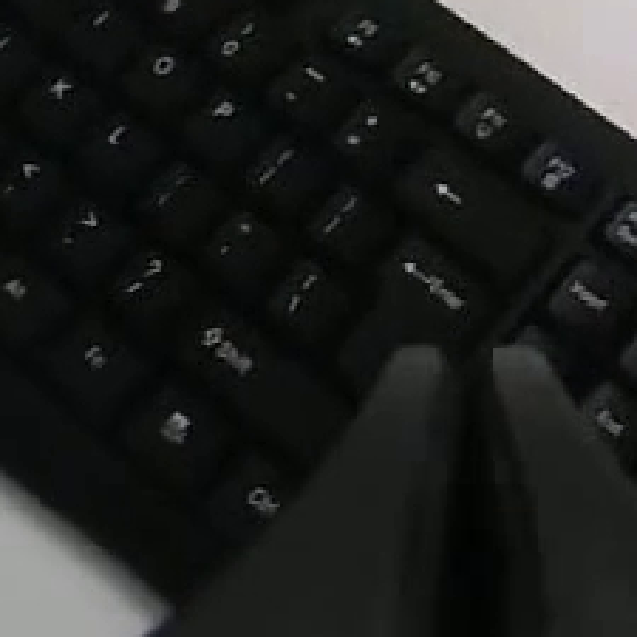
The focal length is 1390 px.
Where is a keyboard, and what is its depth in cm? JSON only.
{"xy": [97, 145], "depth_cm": 31.8}
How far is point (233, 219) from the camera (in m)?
0.310
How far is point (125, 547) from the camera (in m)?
0.288
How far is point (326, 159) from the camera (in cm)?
31.5
